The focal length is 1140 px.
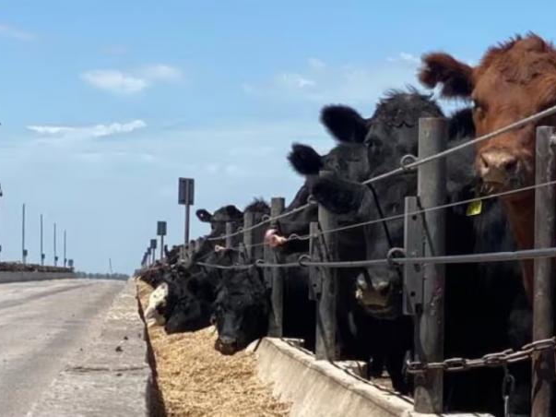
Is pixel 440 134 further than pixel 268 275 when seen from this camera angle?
No

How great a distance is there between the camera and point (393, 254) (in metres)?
6.76

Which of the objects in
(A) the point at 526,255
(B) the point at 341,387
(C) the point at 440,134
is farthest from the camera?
(B) the point at 341,387

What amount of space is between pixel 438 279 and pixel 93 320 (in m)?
17.6

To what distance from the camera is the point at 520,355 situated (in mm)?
4750

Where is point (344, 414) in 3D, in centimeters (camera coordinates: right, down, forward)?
(39, 121, 670)

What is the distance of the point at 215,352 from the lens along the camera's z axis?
12586 millimetres

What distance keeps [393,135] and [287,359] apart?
233cm

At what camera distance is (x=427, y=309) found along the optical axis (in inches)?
229

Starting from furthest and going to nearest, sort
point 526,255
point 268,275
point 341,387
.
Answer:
point 268,275
point 341,387
point 526,255

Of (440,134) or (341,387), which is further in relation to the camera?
(341,387)

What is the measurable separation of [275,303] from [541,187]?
670cm

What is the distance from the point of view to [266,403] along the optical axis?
882cm

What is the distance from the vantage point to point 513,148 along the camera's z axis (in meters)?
5.04

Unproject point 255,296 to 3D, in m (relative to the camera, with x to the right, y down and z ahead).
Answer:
(-0.23, 0.92, 11.91)

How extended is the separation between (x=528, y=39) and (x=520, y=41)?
0.04 meters

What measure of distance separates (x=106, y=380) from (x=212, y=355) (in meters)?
5.30

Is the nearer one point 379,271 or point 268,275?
point 379,271

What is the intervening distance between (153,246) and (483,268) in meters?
61.8

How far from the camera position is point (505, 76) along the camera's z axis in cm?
562

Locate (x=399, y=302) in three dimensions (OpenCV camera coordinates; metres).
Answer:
(0.70, 0.54, 6.57)

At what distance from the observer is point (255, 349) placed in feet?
37.8

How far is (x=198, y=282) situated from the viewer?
653 inches
